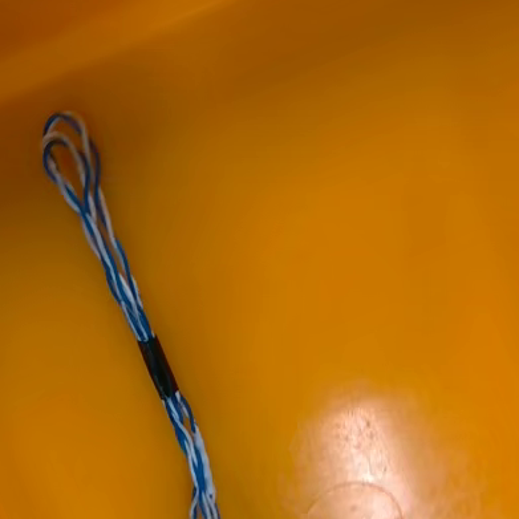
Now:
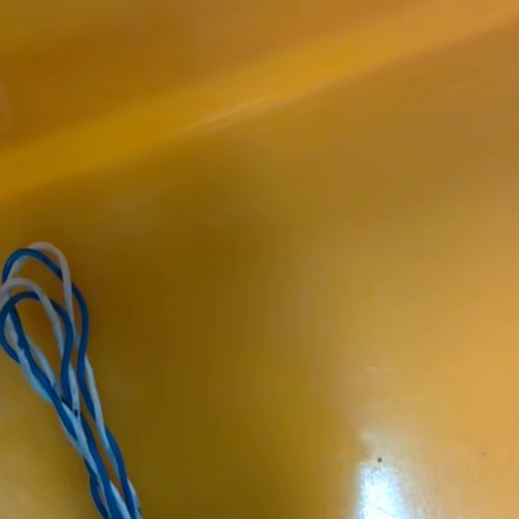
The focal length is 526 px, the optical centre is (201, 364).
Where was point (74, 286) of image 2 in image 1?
[90, 140]
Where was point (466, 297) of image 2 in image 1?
[353, 140]
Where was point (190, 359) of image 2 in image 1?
[168, 190]
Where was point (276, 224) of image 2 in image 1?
[219, 94]
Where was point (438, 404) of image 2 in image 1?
[339, 217]
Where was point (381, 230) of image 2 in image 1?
[290, 94]
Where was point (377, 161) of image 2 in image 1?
[284, 46]
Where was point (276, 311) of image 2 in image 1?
[223, 154]
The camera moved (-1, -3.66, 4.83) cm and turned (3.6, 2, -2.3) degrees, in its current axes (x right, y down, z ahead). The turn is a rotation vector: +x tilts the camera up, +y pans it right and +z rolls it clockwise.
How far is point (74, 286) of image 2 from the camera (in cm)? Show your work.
In image 1: (90, 140)
Lens distortion: small
Without the rotation = (90, 140) rotated by (-3.6, -2, 2.3) degrees = (82, 172)
Parallax in y = 172 - 286 = -114 px
Pixels from centre = 172 - 364 = -192 px
Depth = (focal length * move down - pixels from centre * move ahead) / parallax = (526 * (-3.66) - (-192) * 4.83) / (-114) = (-1925.16 - (-927.36)) / (-114) = -997.8 / (-114) = 8.8 cm
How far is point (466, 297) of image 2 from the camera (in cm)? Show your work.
In image 1: (353, 140)
Lens distortion: small
Without the rotation = (353, 140) rotated by (-3.6, -2, 2.3) degrees = (338, 186)
Parallax in x = 338 - 466 = -128 px
Pixels from centre = 338 - 201 = 137 px
Depth = (focal length * move right - pixels from centre * move ahead) / parallax = (526 * (-1) - 137 * 4.83) / (-128) = (-526 - 661.71) / (-128) = -1187.71 / (-128) = 9.3 cm
